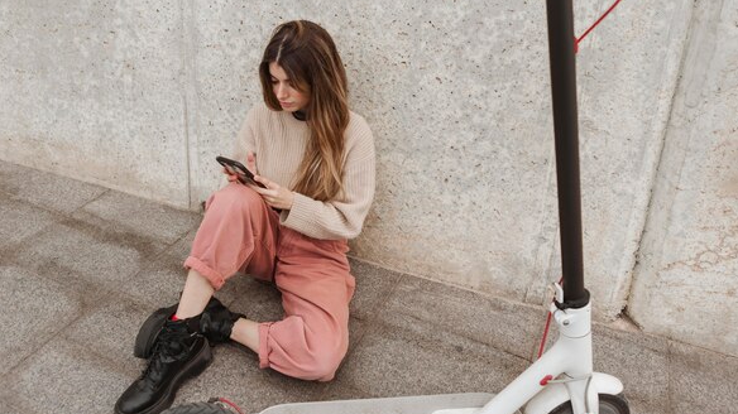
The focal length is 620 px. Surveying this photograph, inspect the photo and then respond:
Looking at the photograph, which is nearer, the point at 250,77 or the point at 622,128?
the point at 622,128

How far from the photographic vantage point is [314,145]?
7.54 feet

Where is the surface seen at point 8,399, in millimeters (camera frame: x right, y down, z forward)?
(-1200, 641, 2076)

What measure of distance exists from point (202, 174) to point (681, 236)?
85.3 inches

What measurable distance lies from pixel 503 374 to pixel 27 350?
1756 millimetres

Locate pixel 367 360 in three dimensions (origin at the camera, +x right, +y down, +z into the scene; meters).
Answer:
(-0.01, 0.58, 2.35)

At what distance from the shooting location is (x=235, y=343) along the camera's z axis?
93.0 inches

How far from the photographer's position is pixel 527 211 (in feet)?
8.09

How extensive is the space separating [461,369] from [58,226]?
6.80ft

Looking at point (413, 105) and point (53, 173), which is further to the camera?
point (53, 173)

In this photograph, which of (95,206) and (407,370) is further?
(95,206)

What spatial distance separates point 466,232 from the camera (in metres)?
2.63

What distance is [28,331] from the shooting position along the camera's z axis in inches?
93.4

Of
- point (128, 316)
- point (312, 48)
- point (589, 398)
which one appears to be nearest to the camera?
point (589, 398)

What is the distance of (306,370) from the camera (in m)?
2.13

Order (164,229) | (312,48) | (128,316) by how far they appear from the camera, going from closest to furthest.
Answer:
1. (312,48)
2. (128,316)
3. (164,229)

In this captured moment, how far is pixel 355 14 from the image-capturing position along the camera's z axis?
2448mm

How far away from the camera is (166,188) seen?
129 inches

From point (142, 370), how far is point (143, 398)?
23 cm

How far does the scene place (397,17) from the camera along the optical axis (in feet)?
7.82

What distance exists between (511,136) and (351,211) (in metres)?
0.68

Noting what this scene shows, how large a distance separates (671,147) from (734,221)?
35 centimetres

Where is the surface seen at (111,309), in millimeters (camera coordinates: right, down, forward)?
(-1040, 417, 2523)
